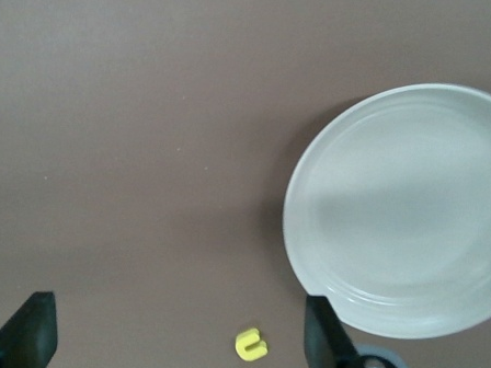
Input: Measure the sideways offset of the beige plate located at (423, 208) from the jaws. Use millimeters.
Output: right by 178mm
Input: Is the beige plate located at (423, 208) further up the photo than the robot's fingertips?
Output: yes
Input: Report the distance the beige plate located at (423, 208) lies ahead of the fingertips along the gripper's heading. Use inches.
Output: 6.5in
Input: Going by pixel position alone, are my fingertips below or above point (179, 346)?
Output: above
